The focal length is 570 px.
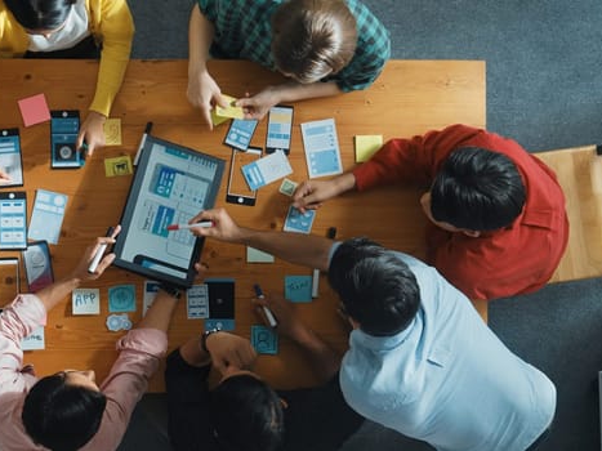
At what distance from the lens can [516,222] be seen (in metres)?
1.70

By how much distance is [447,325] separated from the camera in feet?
5.23

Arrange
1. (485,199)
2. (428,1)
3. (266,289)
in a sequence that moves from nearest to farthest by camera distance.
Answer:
(485,199) → (266,289) → (428,1)

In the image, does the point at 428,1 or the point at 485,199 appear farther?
the point at 428,1

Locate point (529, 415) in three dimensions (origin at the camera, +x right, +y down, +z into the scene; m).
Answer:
(0.69, 0.57, 1.70)

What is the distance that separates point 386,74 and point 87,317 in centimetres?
126

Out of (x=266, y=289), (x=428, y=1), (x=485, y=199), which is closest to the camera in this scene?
(x=485, y=199)

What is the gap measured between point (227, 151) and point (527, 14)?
5.76 ft

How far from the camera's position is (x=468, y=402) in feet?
5.30

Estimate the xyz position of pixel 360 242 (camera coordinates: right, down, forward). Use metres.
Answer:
(0.18, 0.05, 1.68)

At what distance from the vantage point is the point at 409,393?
151 cm

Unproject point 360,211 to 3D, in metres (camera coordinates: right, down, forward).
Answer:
(0.20, -0.05, 1.89)

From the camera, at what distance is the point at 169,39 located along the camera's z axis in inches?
103

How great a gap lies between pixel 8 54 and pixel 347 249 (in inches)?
53.2

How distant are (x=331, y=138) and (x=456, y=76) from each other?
1.53 feet

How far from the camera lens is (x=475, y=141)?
68.7 inches

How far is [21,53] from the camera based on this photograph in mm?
1943

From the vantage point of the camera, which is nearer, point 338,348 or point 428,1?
point 338,348

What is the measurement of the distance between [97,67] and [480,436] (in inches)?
65.6

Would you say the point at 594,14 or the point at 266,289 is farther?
the point at 594,14

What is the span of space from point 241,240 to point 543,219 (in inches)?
37.0

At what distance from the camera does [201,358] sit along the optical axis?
178 centimetres

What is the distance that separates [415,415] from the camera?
61.8 inches
